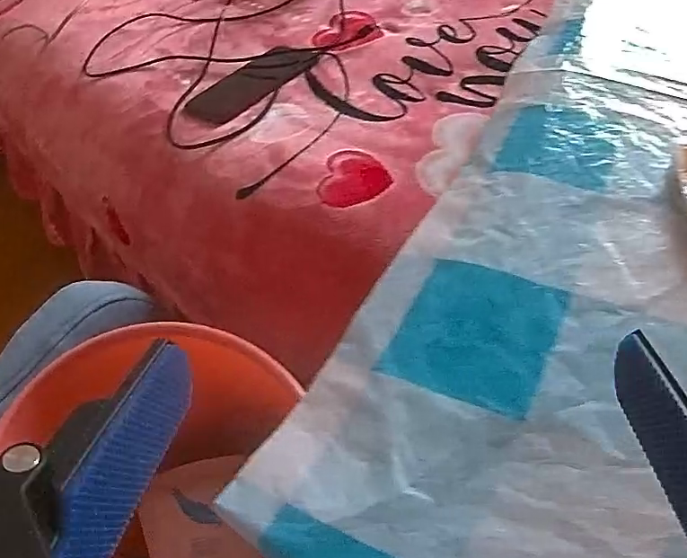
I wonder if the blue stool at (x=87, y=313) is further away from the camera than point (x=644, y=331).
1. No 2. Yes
2.
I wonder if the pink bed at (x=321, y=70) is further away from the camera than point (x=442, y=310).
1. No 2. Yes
2.
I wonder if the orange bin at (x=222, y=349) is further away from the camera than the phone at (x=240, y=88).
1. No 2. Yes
1.
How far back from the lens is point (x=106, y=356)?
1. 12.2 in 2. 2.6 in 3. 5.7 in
1.
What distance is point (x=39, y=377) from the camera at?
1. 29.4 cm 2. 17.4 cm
1.
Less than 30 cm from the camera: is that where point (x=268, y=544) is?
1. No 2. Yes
2.
